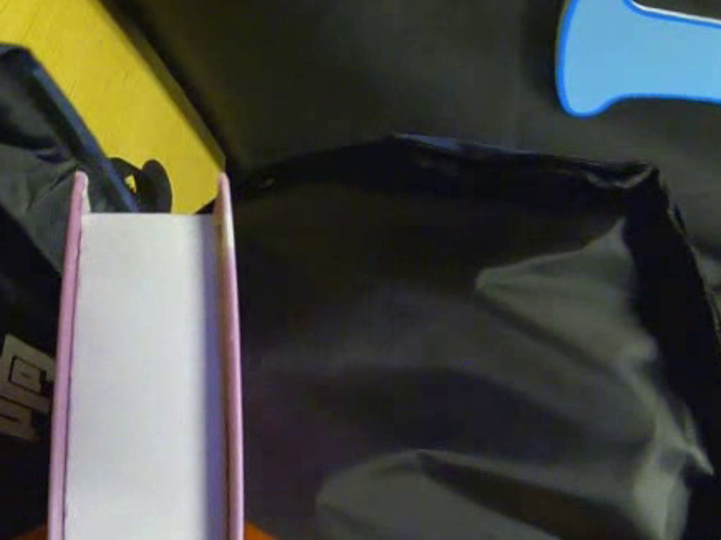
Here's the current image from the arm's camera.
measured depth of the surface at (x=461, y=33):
34.2 cm
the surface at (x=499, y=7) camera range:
31.4 cm
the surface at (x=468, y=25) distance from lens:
33.4 cm
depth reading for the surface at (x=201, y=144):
50.2 cm
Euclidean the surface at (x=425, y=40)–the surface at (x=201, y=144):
26.3 cm
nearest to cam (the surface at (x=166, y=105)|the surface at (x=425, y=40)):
the surface at (x=425, y=40)
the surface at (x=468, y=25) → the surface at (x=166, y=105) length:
26.4 cm
